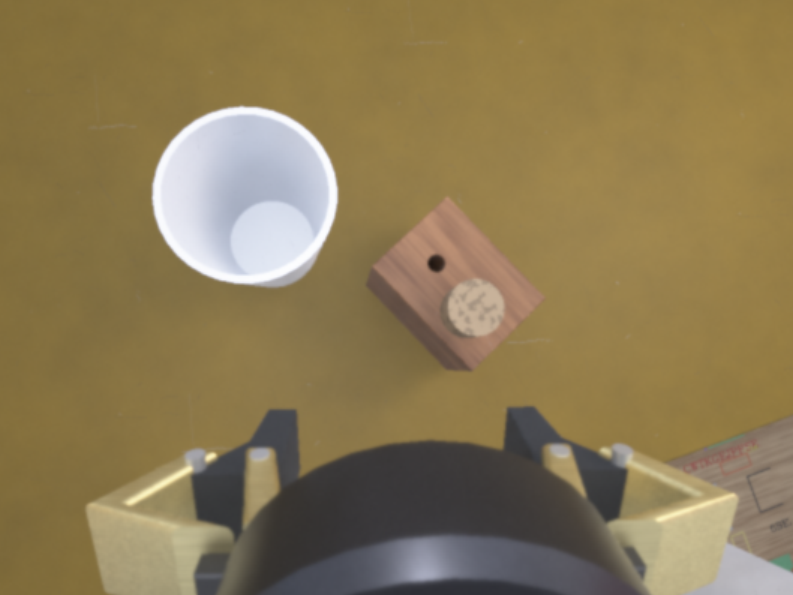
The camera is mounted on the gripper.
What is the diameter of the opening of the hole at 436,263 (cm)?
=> 1.0
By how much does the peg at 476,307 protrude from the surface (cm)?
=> 1.9
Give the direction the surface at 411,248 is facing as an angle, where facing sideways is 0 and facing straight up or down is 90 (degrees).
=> 90
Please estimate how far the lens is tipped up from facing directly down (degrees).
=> 10
